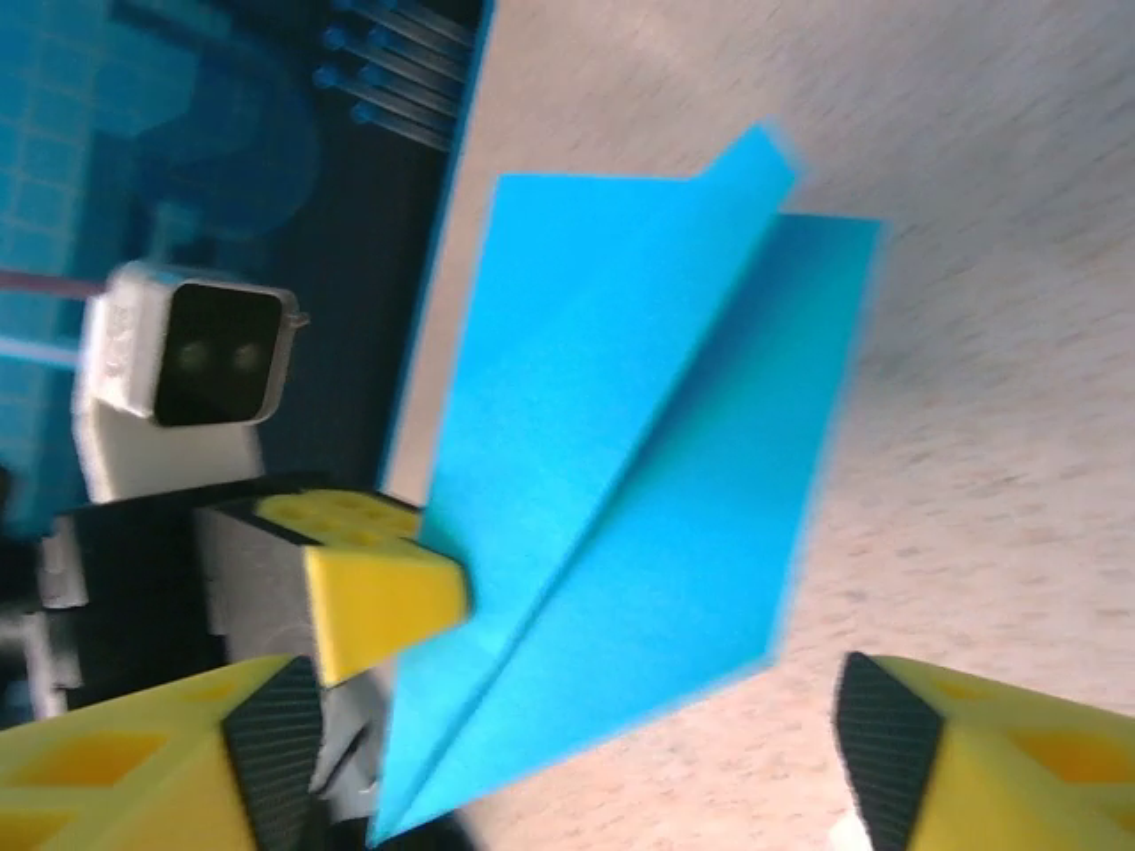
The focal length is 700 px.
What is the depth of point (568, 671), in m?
0.17
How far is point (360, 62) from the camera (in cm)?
67.0
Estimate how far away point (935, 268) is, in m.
0.26
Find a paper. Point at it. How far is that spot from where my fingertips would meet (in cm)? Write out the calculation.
Where the fingertips would meet: at (580, 690), depth ~ 9.3 cm
Paper: at (664, 323), depth ~ 14.5 cm
Ahead = object depth - fingertip depth = 14.5 - 9.3 = 5.2 cm
Right of the fingertips ~ 1.8 cm
Down from the fingertips ~ -5.7 cm
Straight-line distance = sqrt(ahead**2 + right**2 + down**2) = sqrt(5.2**2 + 1.8**2 + (-5.7)**2) = 7.9 cm
